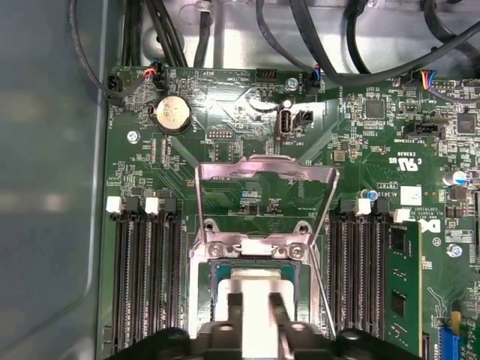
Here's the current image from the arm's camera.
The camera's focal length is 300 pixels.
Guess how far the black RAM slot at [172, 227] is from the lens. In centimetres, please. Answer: 17.2 centimetres
